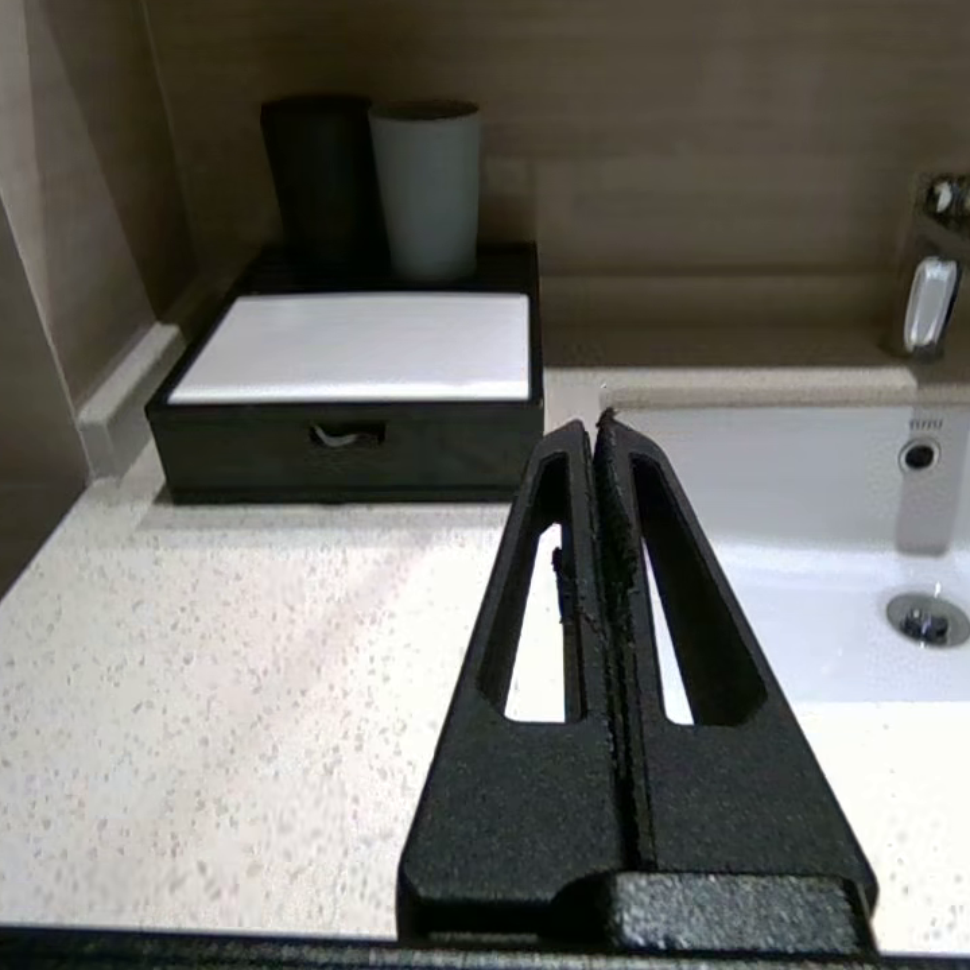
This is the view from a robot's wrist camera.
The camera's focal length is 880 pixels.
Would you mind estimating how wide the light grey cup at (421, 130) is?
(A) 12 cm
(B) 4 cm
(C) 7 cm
(C)
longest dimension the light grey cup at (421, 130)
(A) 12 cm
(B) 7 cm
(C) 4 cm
(A)
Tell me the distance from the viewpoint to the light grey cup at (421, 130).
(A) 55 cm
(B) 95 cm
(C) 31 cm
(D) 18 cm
(A)
